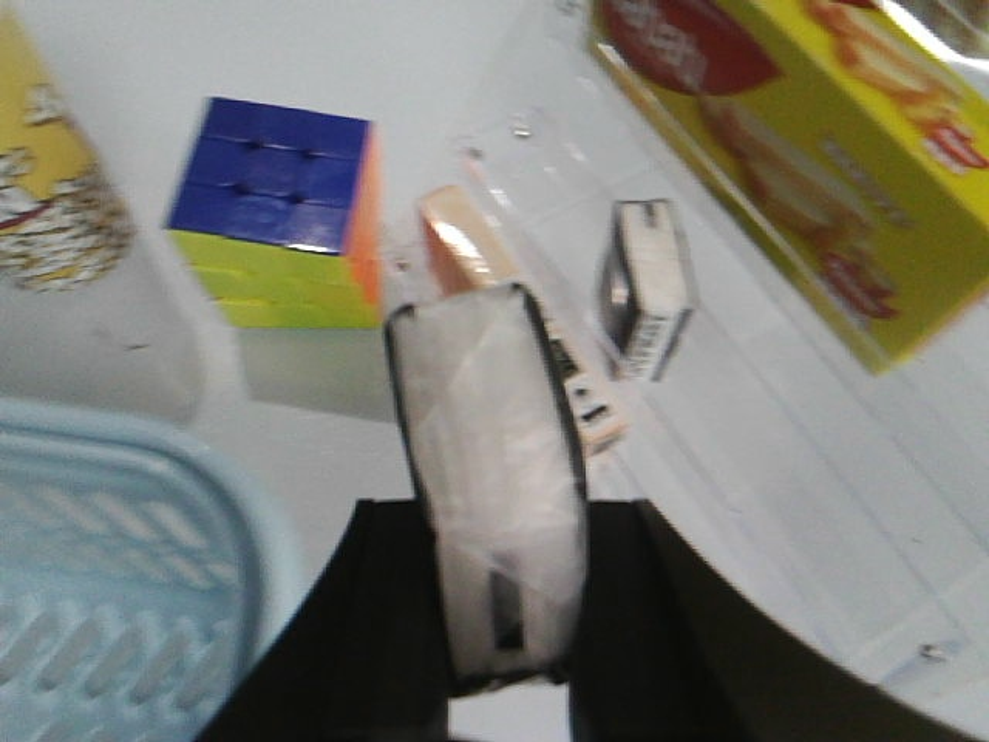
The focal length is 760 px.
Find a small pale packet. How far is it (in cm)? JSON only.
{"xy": [645, 285], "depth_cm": 30.8}
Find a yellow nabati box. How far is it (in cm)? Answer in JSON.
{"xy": [804, 139], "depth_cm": 26.6}
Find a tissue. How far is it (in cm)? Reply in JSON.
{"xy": [490, 462], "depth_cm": 9.3}
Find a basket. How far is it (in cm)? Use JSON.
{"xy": [107, 557], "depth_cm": 32.9}
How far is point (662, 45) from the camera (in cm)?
30.8
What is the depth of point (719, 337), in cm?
47.0
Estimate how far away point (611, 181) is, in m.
0.505
